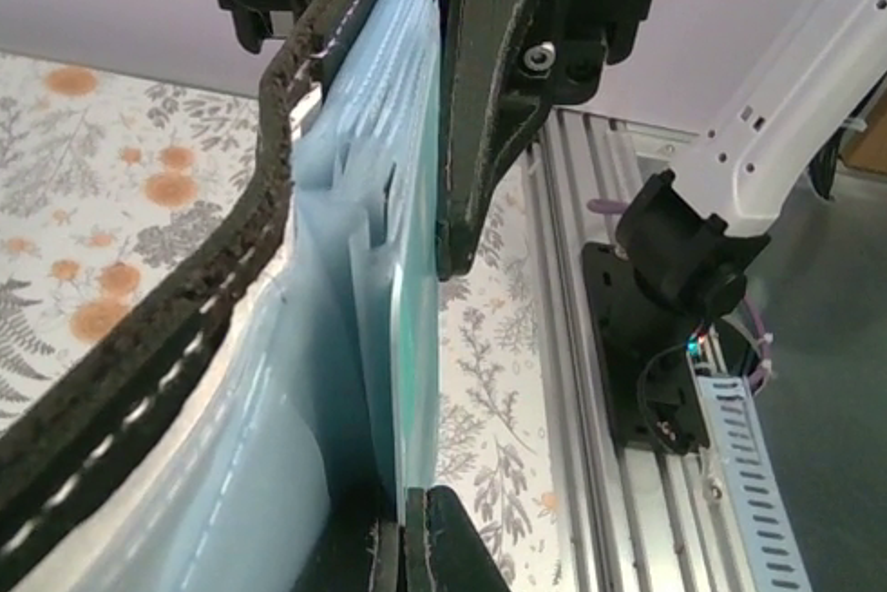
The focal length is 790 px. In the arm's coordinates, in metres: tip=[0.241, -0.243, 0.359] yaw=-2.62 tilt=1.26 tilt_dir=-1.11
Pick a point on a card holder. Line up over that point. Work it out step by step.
Card holder: at (143, 404)
Spot straight below the gripper: below the image
Gap right in the image ~ -0.027 m
Gap up in the image ~ -0.009 m, ignoring height (the point only appears above the landing spot because of the viewpoint)
Image right, in the arm's axes = (cos(yaw), sin(yaw)) = (cos(-2.62), sin(-2.62)) = (-0.867, -0.498)
Image up, in the arm's axes = (-sin(yaw), cos(yaw)) = (0.498, -0.867)
Move = gap right * image right + gap up * image up = -0.027 * (-0.867, -0.498) + (-0.009) * (0.498, -0.867) = (0.019, 0.021) m
Goal = tip + move = (0.241, -0.243) + (0.019, 0.021) = (0.260, -0.222) m
Length of the move = sqrt(0.019**2 + 0.021**2) = 0.028 m
Already lined up (within 0.02 m)? 0.028 >= 0.02, so no
